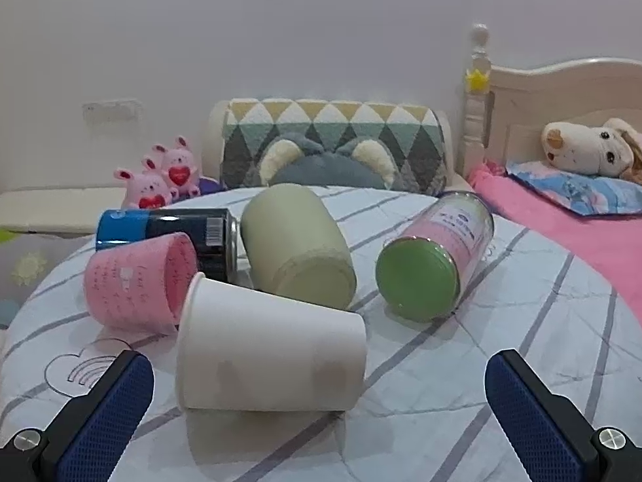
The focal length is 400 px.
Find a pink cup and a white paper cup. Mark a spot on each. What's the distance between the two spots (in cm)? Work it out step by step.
Pink cup: at (137, 283), depth ≈ 23.1 cm
White paper cup: at (258, 351), depth ≈ 17.4 cm
Difference across the image ≈ 8.7 cm
Depth difference = 23.1 − 17.4 = 5.7 cm
Total distance = √(difference across the image² + depth difference²) = √(8.7² + 5.7²) = 10.4 cm
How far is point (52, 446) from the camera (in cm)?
6.1
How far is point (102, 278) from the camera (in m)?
0.236
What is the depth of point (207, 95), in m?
1.278
